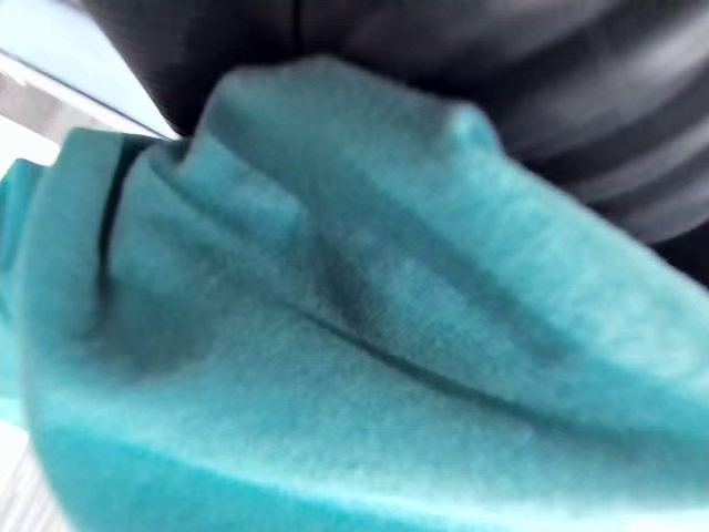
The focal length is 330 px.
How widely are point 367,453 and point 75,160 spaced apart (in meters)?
0.081

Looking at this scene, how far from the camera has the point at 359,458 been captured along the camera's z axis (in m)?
0.063

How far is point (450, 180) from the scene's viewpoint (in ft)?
0.199

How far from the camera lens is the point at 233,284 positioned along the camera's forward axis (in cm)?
6.1

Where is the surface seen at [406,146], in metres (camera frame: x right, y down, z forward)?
(0.008, -0.025, 0.064)

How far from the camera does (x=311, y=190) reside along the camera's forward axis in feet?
0.201

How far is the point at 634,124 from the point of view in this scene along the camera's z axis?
0.255ft

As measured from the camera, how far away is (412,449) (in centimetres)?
6.1

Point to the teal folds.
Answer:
(332, 366)

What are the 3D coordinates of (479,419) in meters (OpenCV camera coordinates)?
(0.019, 0.023, 0.055)

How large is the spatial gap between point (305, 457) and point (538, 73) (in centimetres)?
8.5

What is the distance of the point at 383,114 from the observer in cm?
6.5

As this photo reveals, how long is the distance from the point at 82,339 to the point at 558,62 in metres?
0.098

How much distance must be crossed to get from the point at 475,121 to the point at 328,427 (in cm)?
6.2

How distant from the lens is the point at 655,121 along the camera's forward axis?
80 millimetres
